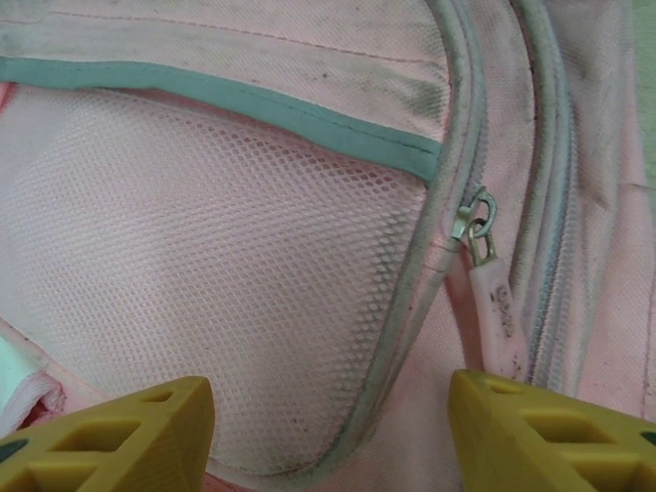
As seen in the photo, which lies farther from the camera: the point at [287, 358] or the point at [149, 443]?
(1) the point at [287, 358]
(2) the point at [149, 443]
(1) the point at [287, 358]
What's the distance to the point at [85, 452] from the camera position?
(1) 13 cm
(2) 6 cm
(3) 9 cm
(2) 6 cm
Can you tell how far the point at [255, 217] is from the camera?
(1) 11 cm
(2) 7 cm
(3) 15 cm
(1) 11 cm
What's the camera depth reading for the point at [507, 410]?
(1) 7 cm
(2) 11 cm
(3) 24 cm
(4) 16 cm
(1) 7 cm
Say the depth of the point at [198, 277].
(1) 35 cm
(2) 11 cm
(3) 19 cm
(2) 11 cm
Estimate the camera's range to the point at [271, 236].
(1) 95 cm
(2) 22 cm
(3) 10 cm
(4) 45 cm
(3) 10 cm
